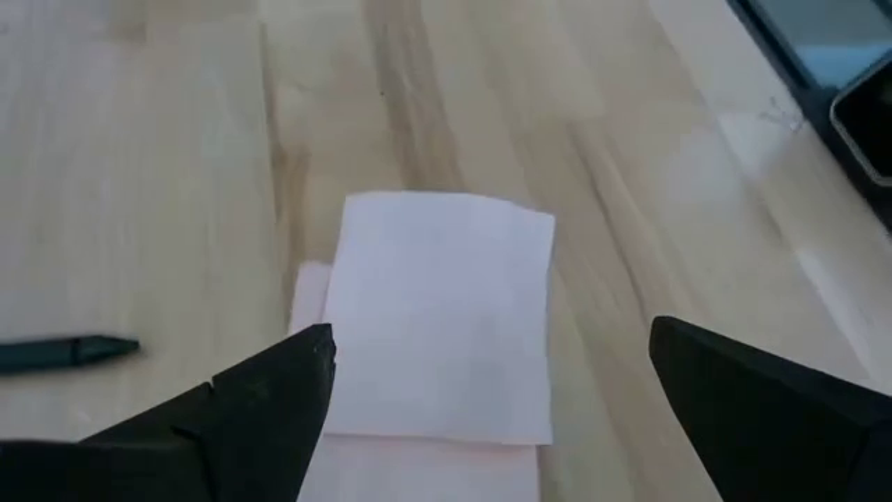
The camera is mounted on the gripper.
Query: For alignment with the black pen, how much vertical motion in the tool frame does the gripper need?
Result: Down by 15 millimeters
Query: Is the target, the black pen, left or right of where the fingers are?
Result: Left
Query: How far forward must the end effector still travel before its fingertips draw level with the black pen?
Result: Around 17 millimeters
